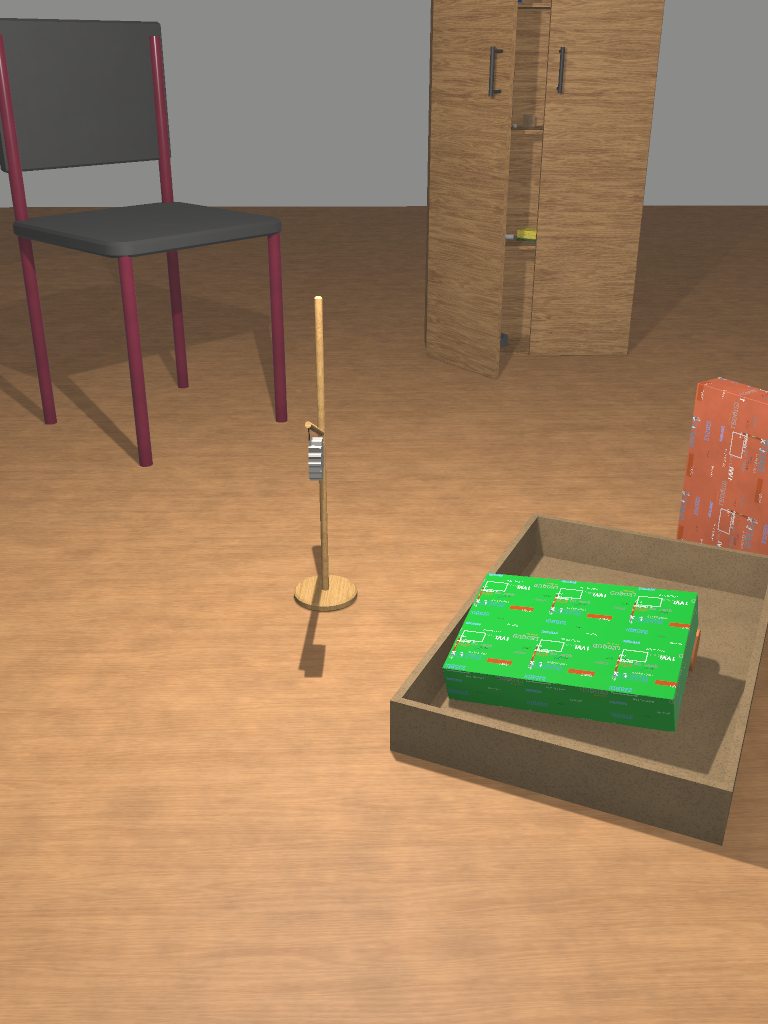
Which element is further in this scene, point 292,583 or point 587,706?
point 292,583

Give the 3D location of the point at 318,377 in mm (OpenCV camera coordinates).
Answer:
(-94, -194, 1453)

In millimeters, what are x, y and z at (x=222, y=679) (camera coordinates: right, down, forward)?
(-224, 232, 1397)

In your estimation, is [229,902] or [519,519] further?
[519,519]

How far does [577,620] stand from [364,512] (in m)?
0.65

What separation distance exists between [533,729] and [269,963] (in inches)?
18.53

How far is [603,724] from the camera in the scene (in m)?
1.30

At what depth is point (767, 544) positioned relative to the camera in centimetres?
160.1

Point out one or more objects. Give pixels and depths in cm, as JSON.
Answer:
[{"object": "gear", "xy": [316, 459], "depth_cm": 129.8}]

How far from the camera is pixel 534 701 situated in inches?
50.79

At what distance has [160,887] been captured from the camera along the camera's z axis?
41.35 inches

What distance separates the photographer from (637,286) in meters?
3.73

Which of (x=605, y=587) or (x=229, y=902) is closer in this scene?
(x=229, y=902)

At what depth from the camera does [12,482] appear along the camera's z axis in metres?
2.03

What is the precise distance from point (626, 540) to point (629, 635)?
0.38m

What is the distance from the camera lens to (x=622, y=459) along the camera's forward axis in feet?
7.06

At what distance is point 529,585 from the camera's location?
56.08 inches

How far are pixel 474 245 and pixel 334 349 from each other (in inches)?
21.65
